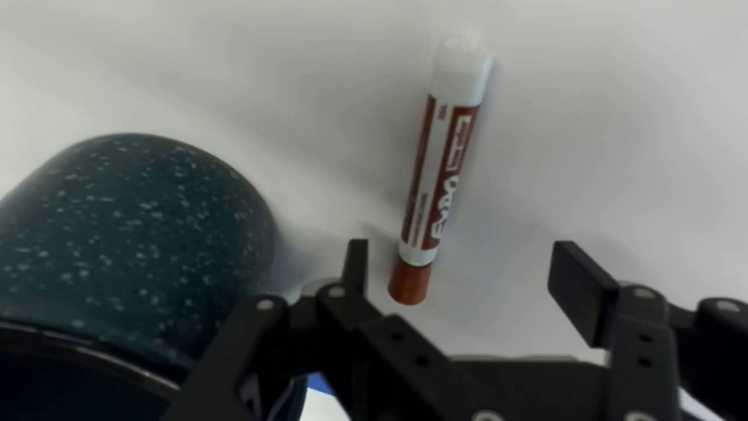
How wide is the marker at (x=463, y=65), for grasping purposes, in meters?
0.017 m
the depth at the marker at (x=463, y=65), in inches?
About 5.5 in from the camera.
